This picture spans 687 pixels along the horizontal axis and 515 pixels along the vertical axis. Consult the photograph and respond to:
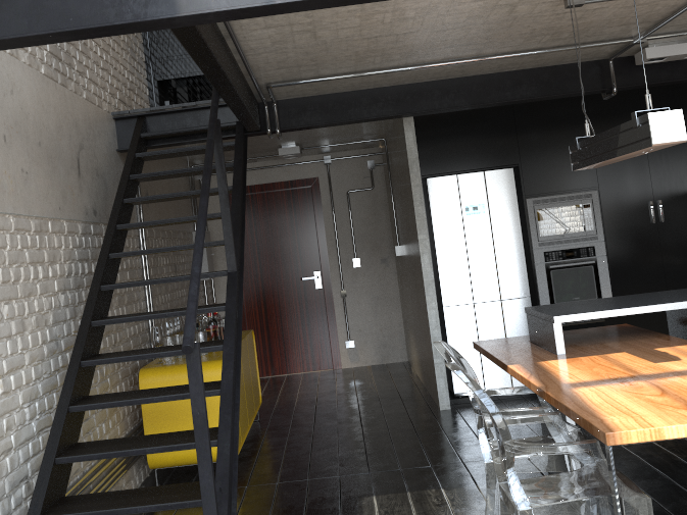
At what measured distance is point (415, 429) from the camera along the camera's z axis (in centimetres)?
675

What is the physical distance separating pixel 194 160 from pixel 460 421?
4208 mm

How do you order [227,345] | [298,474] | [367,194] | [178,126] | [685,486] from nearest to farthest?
[227,345] < [685,486] < [298,474] < [178,126] < [367,194]

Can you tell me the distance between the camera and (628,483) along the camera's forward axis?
3216 millimetres

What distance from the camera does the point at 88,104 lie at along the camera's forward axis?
560cm

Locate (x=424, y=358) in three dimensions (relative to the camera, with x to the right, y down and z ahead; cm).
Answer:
(72, 90, 826)

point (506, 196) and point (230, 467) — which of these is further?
point (506, 196)

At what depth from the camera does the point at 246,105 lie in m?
5.18

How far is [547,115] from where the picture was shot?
7494 millimetres

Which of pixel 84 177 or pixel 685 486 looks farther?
pixel 84 177

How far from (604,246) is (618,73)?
1675 mm

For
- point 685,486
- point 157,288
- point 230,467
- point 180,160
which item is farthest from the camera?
point 180,160

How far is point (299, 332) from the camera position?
1049cm

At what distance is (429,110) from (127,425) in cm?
291

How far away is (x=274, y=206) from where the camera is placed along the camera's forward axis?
34.3 feet

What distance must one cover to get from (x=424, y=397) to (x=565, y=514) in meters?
4.90

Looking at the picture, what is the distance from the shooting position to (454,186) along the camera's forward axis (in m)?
7.48

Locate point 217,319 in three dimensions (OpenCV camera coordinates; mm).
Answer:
(-915, 451, 6573)

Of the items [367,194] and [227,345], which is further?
[367,194]

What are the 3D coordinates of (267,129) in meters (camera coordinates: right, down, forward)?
(-0.52, -0.89, 6.21)

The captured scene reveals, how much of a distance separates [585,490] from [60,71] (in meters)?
3.60

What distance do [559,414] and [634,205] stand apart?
437 cm

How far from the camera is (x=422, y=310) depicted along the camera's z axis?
7.84 metres
